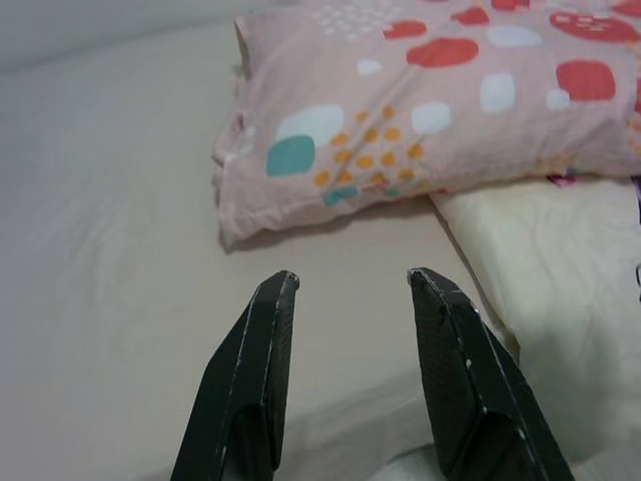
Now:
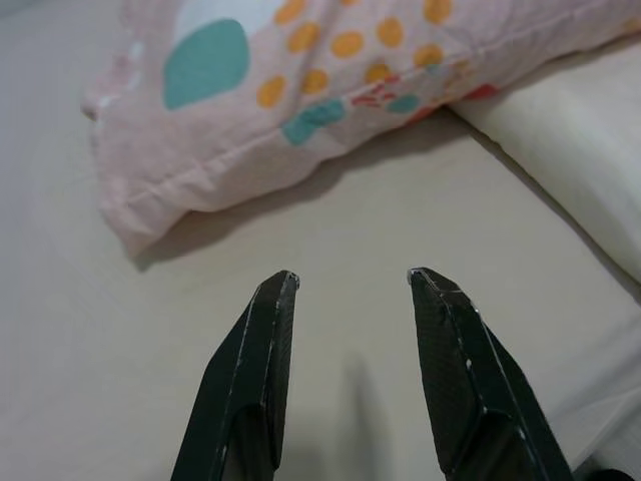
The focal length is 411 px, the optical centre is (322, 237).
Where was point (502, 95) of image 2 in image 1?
[451, 195]
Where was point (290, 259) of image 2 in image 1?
[313, 264]
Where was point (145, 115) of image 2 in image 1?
[253, 174]
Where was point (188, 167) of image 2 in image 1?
[271, 207]
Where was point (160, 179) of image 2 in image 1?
[255, 210]
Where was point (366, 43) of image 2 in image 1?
[374, 163]
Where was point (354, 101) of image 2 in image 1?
[363, 189]
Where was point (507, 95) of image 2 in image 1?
[454, 196]
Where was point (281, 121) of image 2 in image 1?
[323, 194]
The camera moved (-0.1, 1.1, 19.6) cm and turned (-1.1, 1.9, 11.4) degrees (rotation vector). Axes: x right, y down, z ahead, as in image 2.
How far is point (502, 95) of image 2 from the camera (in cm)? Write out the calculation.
In image 1: (451, 195)
Lens distortion: small
With the camera's turn undone = (451, 195) rotated by (1.1, -1.9, -11.4) degrees = (425, 164)
Shift in x = 425 - 502 = -77 px
Pixels from centre = 425 - 322 = 103 px
Depth = (focal length * move right - pixels from centre * move ahead) / shift = (411 * (-0.1) - 103 * 19.6) / (-77) = (-41.1 - 2018.8) / (-77) = -2059.9 / (-77) = 26.8 cm
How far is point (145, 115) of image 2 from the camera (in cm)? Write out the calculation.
In image 1: (253, 174)
Lens distortion: small
With the camera's turn undone = (253, 174) rotated by (1.1, -1.9, -11.4) degrees = (227, 182)
Shift in x = 227 - 145 = 82 px
Pixels from centre = 227 - 322 = -95 px
Depth = (focal length * move right - pixels from centre * move ahead) / shift = (411 * (-0.1) - (-95) * 19.6) / 82 = (-41.1 - (-1862)) / 82 = 1820.9 / 82 = 22.2 cm
